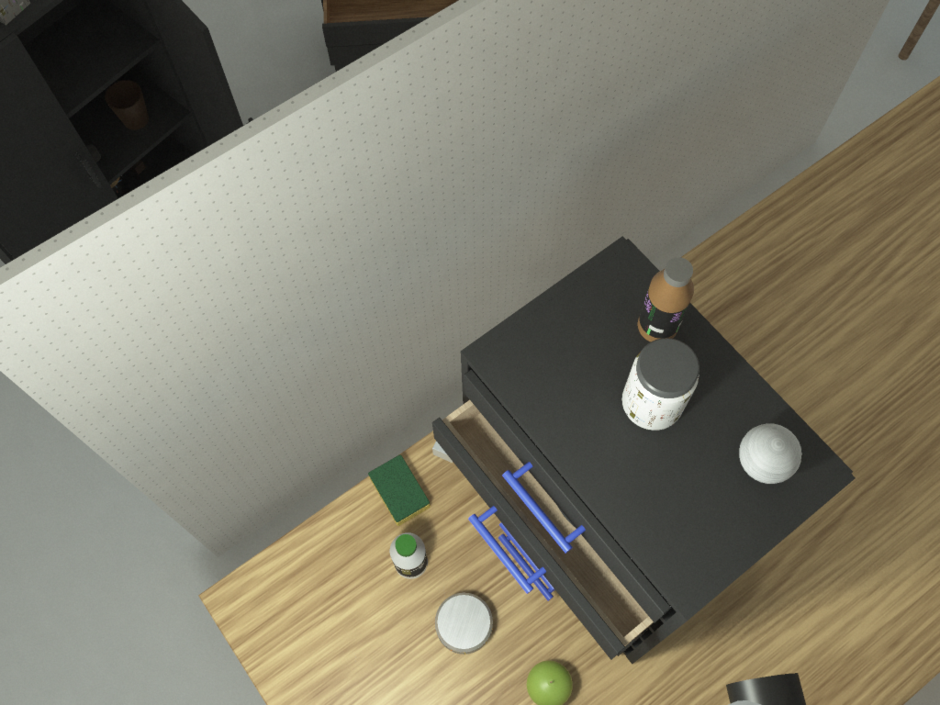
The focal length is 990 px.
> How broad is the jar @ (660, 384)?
0.07 meters
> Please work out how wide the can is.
0.08 meters
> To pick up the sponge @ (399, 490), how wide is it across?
0.06 meters
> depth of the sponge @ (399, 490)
1.54 meters
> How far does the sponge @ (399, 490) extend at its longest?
0.10 meters
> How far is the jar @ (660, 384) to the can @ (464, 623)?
0.58 meters
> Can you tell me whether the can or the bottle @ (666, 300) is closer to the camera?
The bottle
